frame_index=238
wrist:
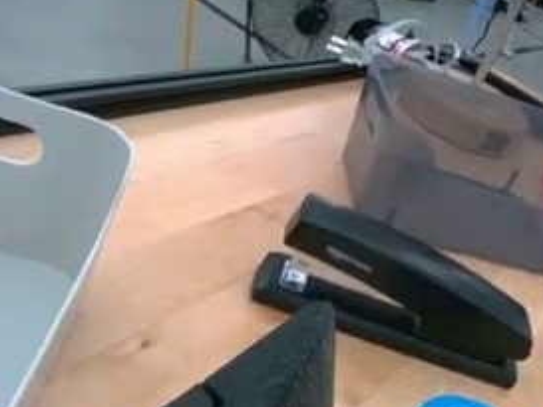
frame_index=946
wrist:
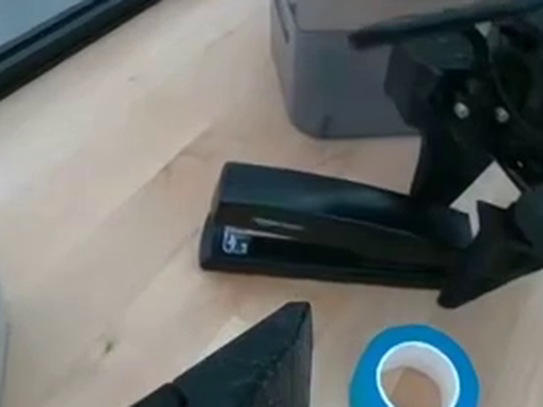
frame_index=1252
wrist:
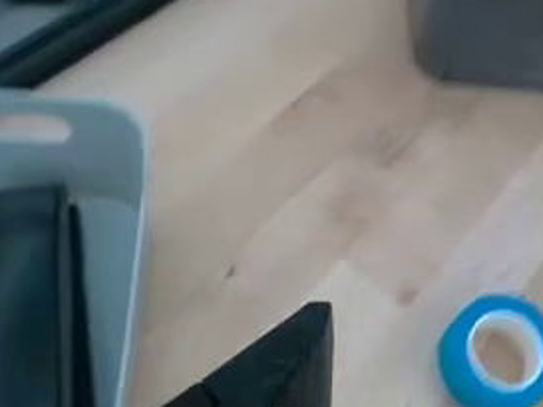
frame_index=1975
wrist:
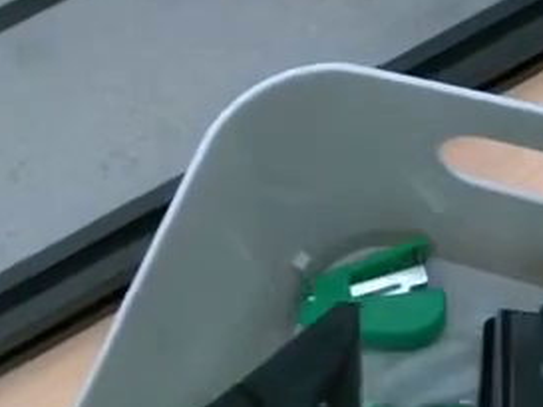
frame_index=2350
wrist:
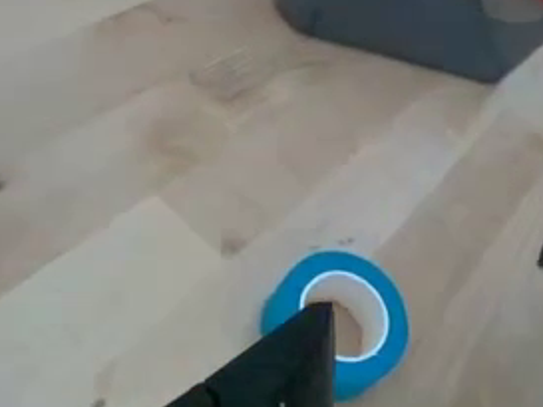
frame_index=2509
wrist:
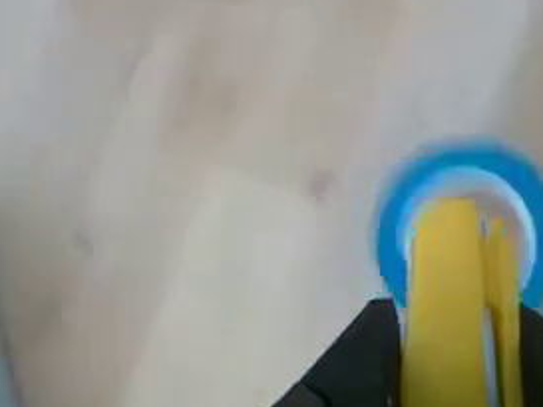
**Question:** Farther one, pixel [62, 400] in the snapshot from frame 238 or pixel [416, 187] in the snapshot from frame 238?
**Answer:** pixel [416, 187] in the snapshot from frame 238

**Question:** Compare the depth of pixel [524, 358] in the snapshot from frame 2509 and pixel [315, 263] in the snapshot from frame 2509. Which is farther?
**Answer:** pixel [315, 263] in the snapshot from frame 2509

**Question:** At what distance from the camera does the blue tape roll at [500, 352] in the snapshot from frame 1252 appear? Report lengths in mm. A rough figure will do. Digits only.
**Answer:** 341

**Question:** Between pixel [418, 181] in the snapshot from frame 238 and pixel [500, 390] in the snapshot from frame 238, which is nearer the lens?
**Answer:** pixel [500, 390] in the snapshot from frame 238

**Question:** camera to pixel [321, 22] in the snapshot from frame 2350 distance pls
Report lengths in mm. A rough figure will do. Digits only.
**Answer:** 398

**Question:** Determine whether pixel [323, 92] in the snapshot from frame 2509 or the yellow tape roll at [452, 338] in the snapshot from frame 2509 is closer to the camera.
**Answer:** yellow tape roll at [452, 338] in the snapshot from frame 2509

